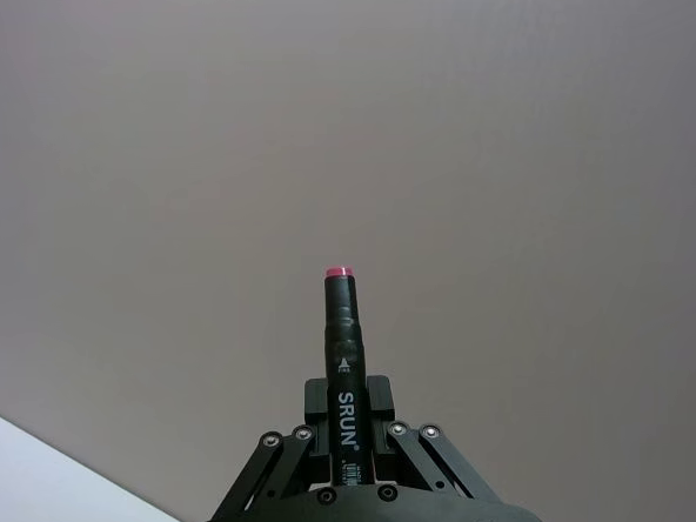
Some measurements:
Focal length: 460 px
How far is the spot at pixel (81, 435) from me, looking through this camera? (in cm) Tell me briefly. The spot at pixel (81, 435) sits 41.6 cm from the camera.
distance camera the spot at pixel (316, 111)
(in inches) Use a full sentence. From the viewpoint of this photo, the spot at pixel (316, 111) is 13.9 in away.
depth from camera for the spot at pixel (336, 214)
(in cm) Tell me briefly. The depth of the spot at pixel (336, 214) is 34.6 cm.
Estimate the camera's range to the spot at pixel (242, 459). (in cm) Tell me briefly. The spot at pixel (242, 459) sits 36.4 cm from the camera.
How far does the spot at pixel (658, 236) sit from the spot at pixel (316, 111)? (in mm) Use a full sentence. The Euclidean distance from the spot at pixel (316, 111) to the spot at pixel (658, 236) measures 244 mm.
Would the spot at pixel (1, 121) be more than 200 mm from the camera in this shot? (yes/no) Yes
